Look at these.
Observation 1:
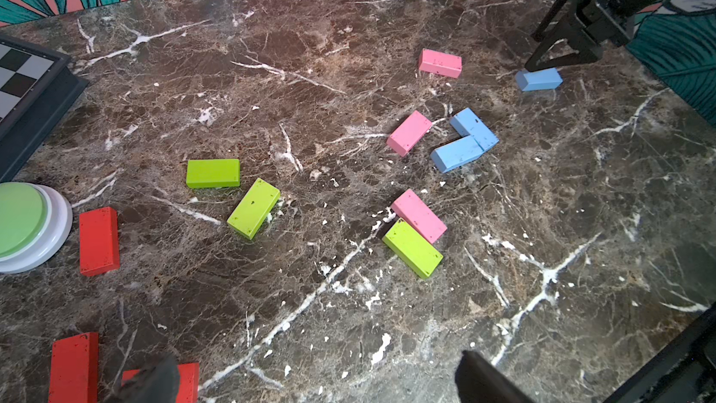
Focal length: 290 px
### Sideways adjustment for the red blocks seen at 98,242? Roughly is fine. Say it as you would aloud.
Left: two hundred eighteen millimetres

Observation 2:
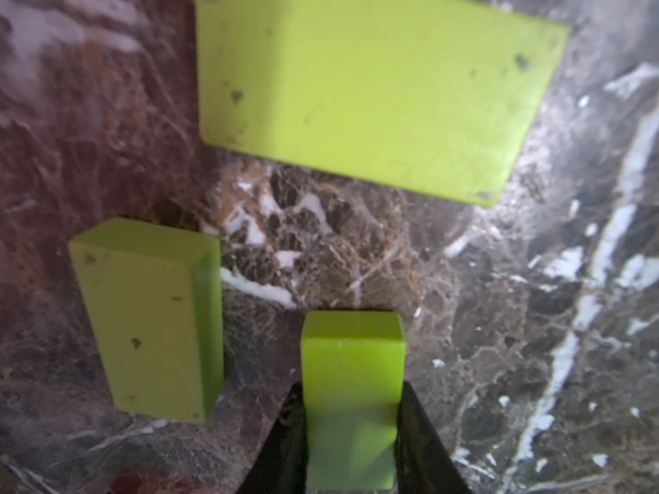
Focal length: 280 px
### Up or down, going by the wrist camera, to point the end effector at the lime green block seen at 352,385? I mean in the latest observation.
Up

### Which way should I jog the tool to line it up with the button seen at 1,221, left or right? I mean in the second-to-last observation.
Left

